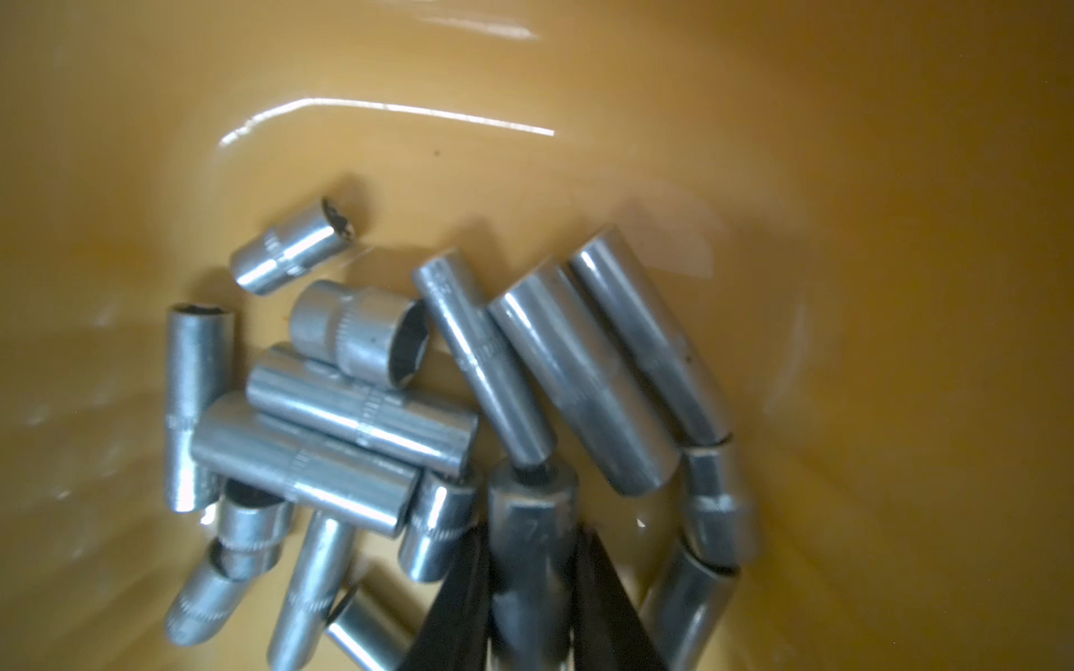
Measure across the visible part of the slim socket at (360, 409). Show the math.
Physical size ≈ 4.8 cm
Opposite edges: (253, 370), (471, 449)
Apparent size = √((471 - 253)² + (449 - 370)²) = 232 px
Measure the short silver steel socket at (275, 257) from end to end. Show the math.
Physical size ≈ 2.5 cm
Opposite edges: (237, 282), (343, 215)
Apparent size = √((343 - 237)² + (282 - 215)²) = 125 px
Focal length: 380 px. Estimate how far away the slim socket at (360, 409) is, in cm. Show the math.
Depth = focal length · physical size / apparent size = 380 · 4.8 / 232 = 7.9 cm
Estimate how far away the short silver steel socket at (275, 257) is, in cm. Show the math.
Depth = focal length · physical size / apparent size = 380 · 2.5 / 125 = 7.6 cm
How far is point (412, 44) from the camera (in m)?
0.073
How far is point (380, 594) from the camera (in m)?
0.101
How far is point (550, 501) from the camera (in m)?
0.076
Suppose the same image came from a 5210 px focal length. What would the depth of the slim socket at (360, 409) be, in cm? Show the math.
Depth = focal length · physical size / apparent size = 5210 · 4.8 / 232 = 107.8 cm
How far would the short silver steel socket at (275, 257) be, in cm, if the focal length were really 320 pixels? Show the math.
Depth = focal length · physical size / apparent size = 320 · 2.5 / 125 = 6.4 cm
